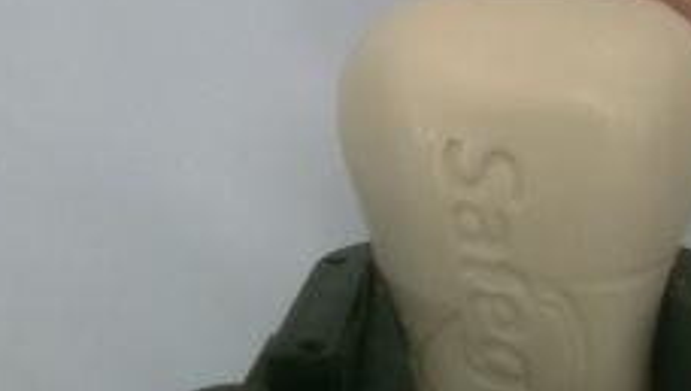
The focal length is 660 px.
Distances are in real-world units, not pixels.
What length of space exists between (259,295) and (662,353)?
0.096 metres

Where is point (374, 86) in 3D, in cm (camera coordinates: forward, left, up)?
(8.4, -0.4, 1.3)

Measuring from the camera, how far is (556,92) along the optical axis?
7.4 cm

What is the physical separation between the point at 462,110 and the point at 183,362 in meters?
0.107

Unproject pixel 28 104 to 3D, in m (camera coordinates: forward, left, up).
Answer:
(0.173, 0.074, 0.021)

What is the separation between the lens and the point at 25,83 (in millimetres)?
173

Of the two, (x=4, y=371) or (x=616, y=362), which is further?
(x=4, y=371)

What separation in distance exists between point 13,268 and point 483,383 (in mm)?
129

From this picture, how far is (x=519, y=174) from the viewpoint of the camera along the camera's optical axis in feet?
0.251

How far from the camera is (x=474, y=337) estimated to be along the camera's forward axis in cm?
8.2

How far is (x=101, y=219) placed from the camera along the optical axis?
0.166 metres

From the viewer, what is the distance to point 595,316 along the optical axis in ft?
0.256

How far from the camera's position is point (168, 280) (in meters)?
0.161

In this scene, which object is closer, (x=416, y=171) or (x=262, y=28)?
(x=416, y=171)

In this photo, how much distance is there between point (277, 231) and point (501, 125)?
0.088 meters

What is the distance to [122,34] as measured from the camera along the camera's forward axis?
0.554 feet

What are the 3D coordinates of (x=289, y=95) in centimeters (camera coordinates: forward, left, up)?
(15.8, 1.2, 2.3)

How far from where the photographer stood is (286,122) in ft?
0.517

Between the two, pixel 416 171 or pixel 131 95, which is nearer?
pixel 416 171

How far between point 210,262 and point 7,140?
5.8 centimetres

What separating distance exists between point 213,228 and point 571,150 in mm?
103
